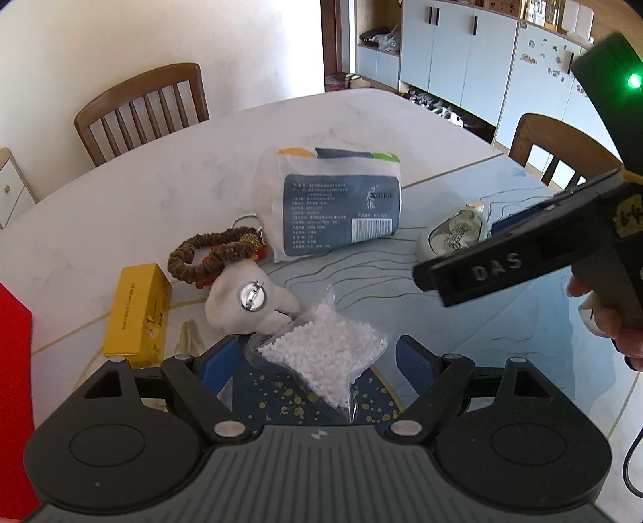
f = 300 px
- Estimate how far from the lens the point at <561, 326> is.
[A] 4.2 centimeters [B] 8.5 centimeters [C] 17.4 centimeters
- C
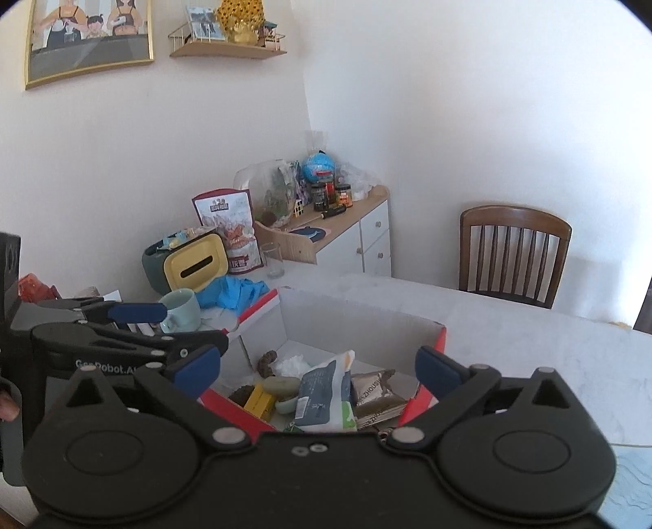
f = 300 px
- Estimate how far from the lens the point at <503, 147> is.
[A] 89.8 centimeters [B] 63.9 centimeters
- A
